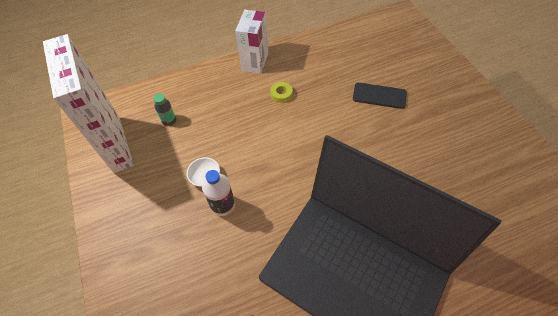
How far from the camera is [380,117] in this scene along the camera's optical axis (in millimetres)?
1084

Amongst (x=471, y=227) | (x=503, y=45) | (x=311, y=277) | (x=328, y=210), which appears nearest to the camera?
(x=471, y=227)

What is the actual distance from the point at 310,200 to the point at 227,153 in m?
0.268

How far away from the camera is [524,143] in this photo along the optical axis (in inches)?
40.22

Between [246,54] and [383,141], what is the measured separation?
0.478 m

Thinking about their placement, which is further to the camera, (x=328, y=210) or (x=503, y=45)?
(x=503, y=45)

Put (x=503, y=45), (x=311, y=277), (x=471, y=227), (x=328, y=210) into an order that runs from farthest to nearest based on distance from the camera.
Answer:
(x=503, y=45) → (x=328, y=210) → (x=311, y=277) → (x=471, y=227)

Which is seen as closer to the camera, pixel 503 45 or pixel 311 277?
pixel 311 277

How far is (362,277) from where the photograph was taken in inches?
32.80

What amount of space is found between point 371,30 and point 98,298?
44.36 inches

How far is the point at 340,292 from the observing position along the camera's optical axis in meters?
0.818

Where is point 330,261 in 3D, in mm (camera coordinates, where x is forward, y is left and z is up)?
(855, -118, -235)

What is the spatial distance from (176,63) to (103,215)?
138.8cm

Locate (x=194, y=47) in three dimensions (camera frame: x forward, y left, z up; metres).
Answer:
(2.207, 0.494, 0.646)

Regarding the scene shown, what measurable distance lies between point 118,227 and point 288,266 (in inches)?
16.91

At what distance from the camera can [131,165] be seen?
1016mm

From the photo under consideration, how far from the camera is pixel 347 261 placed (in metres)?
0.853

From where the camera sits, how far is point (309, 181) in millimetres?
980

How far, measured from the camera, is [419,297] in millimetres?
807

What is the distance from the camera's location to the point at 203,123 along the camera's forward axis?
3.579 feet

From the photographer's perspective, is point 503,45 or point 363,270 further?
point 503,45

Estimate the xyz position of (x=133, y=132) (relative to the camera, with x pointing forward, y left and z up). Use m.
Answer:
(1.082, 0.417, 0.073)

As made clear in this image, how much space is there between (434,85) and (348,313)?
72.5 cm
